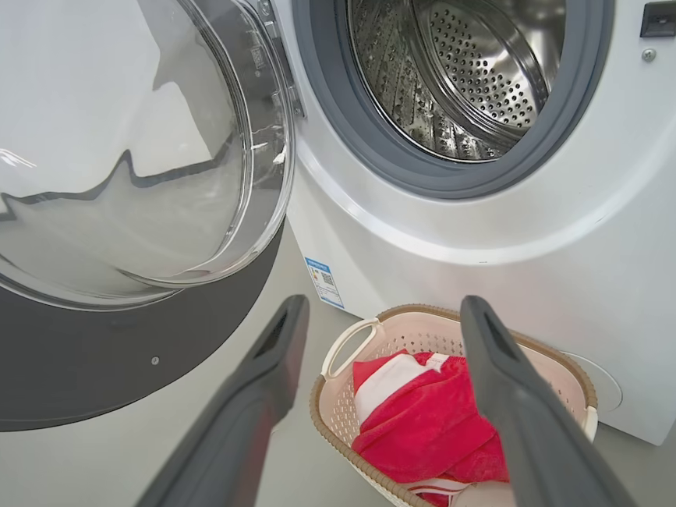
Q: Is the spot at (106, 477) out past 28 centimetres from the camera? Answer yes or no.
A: yes
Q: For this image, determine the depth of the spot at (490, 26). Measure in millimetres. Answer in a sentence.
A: Looking through the camera, the spot at (490, 26) is about 603 millimetres away.
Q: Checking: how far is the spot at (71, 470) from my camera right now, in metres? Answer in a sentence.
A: Seen from the camera, the spot at (71, 470) lies at a depth of 0.657 metres.
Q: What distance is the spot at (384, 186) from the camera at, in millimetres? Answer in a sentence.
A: In this image, the depth of the spot at (384, 186) is roughly 493 millimetres.
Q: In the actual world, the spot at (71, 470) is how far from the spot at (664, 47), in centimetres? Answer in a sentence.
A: Taking depth into account, the spot at (71, 470) and the spot at (664, 47) are 92.3 centimetres apart.
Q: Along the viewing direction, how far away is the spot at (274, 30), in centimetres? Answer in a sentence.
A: The z-distance from the camera to the spot at (274, 30) is 44.6 centimetres.
